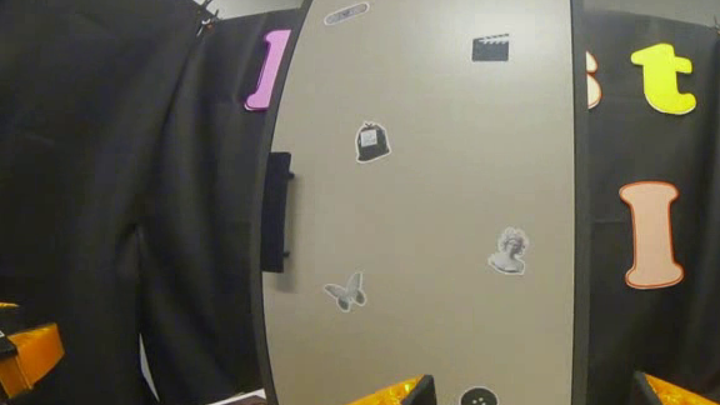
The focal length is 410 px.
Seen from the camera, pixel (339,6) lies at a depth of 52.9 centimeters.
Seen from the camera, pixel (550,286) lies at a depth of 36.2 centimeters.
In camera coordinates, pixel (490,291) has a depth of 38.7 centimeters.
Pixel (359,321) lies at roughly 43.9 centimeters from the camera.
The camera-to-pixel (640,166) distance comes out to 85.0 centimeters.
